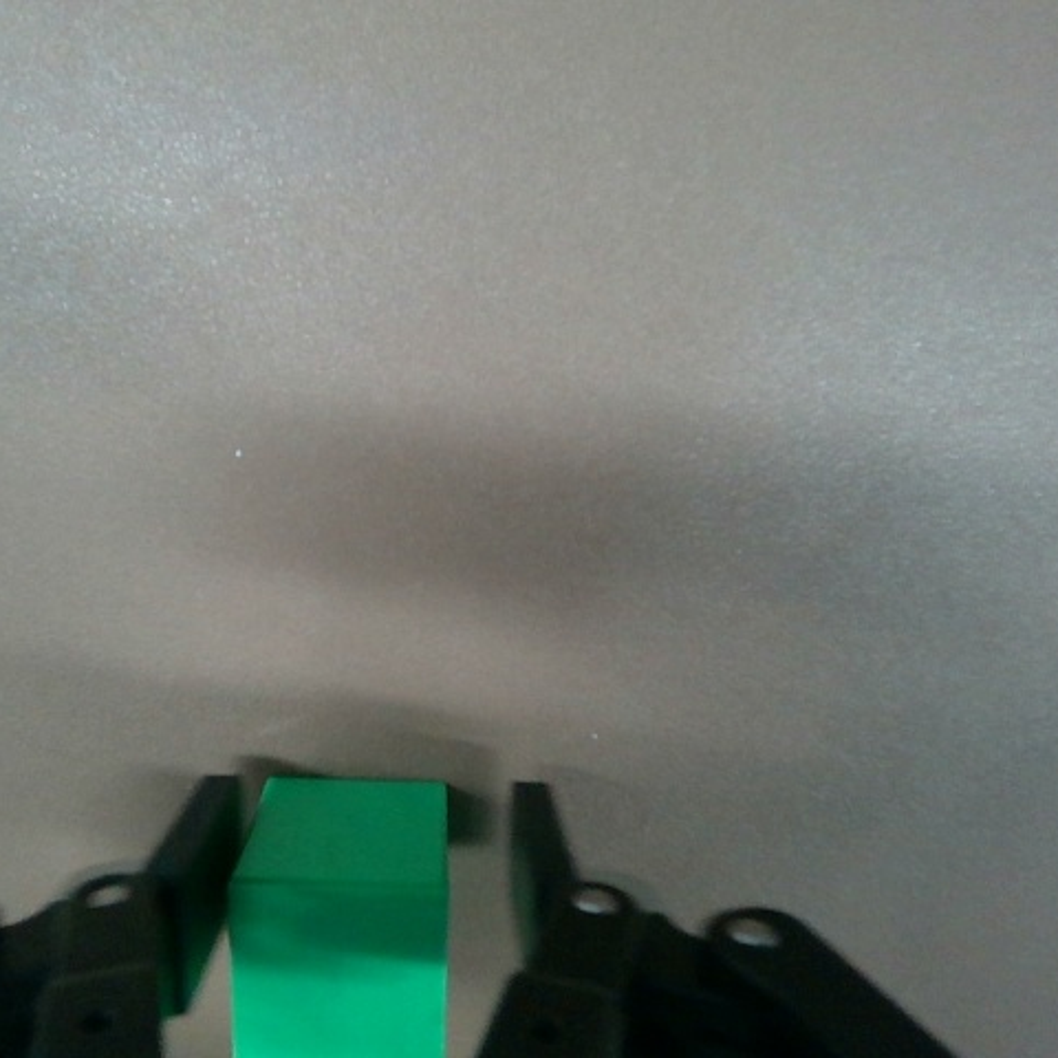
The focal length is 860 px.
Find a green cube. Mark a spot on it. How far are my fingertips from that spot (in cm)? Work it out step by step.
Where the fingertips would meet: at (374, 861), depth: about 16.4 cm
Green cube: at (340, 887), depth: about 12.4 cm
Ahead = object depth - fingertip depth = 12.4 - 16.4 = -4.0 cm
Right of the fingertips: about -0.2 cm
Down from the fingertips: about -1.2 cm
Straight-line distance = sqrt(ahead^2 + right^2 + down^2) = sqrt((-4.0)^2 + (-0.2)^2 + (-1.2)^2) = 4.2 cm
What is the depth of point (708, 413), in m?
0.145
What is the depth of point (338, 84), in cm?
13.7
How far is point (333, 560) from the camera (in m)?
0.151
